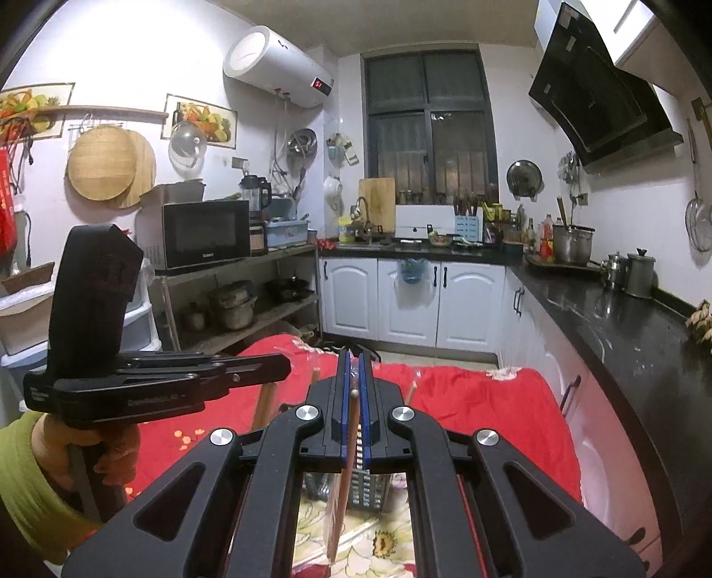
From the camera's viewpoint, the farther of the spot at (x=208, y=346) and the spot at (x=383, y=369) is the spot at (x=208, y=346).
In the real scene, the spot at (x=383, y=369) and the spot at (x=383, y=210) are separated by 69.5 in, point to point.
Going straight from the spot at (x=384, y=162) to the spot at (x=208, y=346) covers 80.4 in.
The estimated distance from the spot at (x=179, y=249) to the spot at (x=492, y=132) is 88.6 in.
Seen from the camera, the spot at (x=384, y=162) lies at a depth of 88.7 in.
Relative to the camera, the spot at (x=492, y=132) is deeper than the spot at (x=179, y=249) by 31.8 in.
